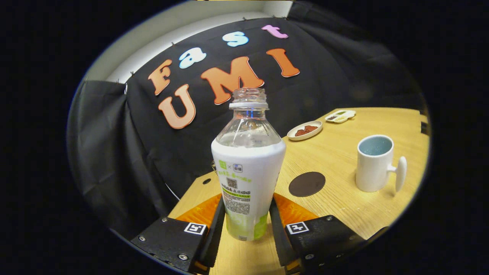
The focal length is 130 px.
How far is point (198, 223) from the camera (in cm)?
7.6
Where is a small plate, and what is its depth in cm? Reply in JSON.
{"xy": [316, 123], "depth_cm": 60.0}
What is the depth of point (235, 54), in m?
0.62
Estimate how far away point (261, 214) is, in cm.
10.5
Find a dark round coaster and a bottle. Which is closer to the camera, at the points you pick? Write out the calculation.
Dark round coaster: at (308, 182), depth ~ 27.1 cm
Bottle: at (248, 144), depth ~ 8.2 cm
Comparison: 8.2 < 27.1
Closer: bottle
